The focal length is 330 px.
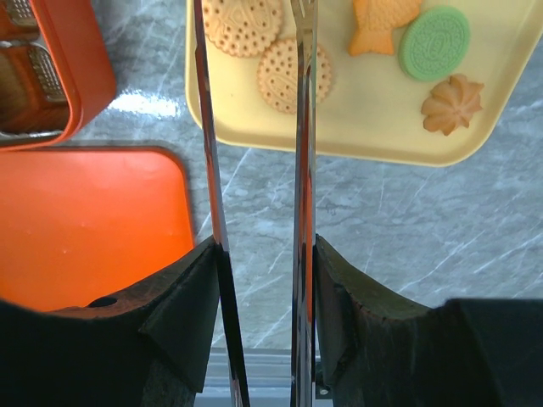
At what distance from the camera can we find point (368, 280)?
0.093 metres

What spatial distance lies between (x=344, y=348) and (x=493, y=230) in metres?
0.314

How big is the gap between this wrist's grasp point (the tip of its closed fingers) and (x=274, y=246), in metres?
0.154

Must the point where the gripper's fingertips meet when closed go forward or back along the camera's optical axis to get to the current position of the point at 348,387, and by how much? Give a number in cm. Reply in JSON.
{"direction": "back", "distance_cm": 7.4}

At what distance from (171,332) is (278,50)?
0.576 ft

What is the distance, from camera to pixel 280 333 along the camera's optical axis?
37.1cm

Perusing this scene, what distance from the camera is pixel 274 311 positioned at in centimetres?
35.0

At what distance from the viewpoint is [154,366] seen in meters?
0.070

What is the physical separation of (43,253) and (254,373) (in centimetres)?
26.9

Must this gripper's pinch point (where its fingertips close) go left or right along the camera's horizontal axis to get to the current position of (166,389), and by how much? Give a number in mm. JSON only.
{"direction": "left", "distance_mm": 21}

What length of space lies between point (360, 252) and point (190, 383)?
0.801 feet

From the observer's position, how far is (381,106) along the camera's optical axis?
0.782 ft

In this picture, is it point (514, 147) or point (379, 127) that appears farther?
point (514, 147)

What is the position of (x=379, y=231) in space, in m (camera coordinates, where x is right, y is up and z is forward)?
(0.093, -0.027, 0.305)

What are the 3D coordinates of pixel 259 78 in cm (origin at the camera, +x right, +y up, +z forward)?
(-1.2, 7.8, 21.0)

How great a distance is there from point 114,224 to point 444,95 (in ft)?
0.880

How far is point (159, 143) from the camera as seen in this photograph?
0.787 ft

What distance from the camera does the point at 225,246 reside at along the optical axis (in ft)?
0.429

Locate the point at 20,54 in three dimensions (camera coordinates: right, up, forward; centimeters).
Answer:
(-15.2, 8.7, 19.5)

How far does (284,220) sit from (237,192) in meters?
0.048

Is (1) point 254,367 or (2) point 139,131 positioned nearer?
(2) point 139,131

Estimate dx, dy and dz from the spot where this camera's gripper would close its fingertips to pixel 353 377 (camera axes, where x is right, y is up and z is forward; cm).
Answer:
(2.0, -1.6, -8.5)

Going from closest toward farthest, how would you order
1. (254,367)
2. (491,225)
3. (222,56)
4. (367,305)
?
1. (367,305)
2. (222,56)
3. (491,225)
4. (254,367)

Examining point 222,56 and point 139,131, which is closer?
point 222,56

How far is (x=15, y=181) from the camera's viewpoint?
0.243m

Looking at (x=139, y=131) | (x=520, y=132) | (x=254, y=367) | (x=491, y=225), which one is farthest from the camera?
(x=254, y=367)

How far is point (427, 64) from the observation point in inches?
8.58
